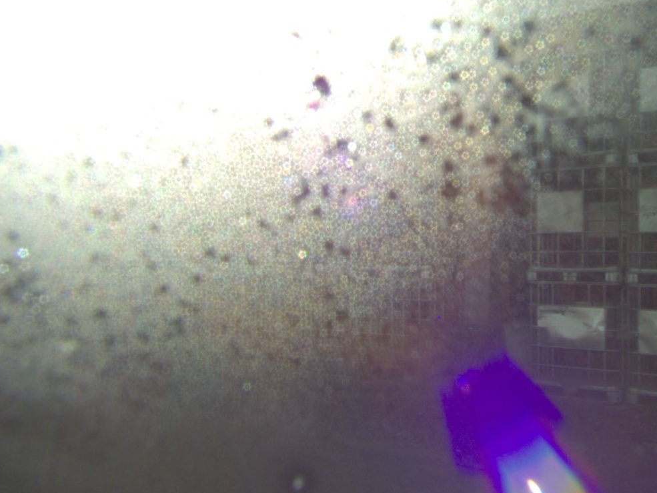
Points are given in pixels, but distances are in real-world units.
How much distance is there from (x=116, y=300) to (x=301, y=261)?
326 centimetres

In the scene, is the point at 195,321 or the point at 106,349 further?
the point at 195,321

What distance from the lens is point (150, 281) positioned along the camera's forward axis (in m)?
12.3

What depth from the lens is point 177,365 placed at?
9207 millimetres

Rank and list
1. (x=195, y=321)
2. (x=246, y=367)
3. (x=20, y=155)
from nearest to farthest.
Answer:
(x=246, y=367)
(x=195, y=321)
(x=20, y=155)

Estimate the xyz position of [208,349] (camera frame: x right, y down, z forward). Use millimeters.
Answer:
(-1671, 1403, 9507)

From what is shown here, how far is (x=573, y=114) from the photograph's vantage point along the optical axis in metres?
6.52

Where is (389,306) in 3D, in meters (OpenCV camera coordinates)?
(0.93, 0.85, 9.63)

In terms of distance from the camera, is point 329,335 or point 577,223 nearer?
point 577,223

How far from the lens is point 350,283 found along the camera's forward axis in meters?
10.0

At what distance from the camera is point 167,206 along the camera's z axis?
442 inches

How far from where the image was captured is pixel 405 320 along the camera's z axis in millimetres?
9357

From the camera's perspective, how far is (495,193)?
7339mm

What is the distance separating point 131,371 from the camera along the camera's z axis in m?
8.79

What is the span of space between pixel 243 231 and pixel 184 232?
1275 mm

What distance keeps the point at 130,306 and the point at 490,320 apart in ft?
20.1

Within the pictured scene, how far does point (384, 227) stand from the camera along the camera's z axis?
883cm

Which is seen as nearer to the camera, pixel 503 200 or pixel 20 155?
pixel 503 200

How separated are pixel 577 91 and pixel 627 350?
124 inches

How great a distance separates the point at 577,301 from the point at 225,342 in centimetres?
493

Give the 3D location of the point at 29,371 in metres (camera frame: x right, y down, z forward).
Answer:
(-3.83, 1.56, 8.91)

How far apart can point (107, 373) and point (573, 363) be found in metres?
5.94

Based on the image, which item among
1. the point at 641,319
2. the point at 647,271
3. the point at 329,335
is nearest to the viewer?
the point at 641,319
